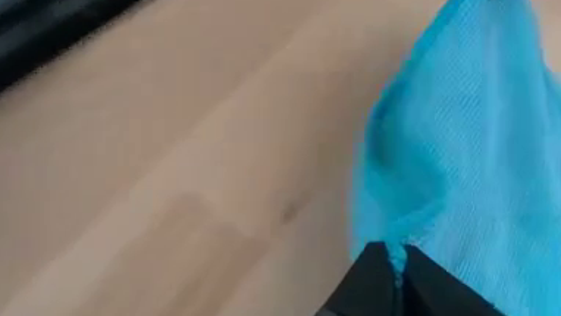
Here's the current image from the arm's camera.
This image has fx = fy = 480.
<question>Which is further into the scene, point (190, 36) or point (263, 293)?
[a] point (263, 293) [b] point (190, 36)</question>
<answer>b</answer>
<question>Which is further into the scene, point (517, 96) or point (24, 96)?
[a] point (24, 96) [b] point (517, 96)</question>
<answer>b</answer>
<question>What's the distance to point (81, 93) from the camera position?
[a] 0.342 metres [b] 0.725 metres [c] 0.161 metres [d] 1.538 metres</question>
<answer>c</answer>
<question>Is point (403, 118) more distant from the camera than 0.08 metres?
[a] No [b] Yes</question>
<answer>b</answer>
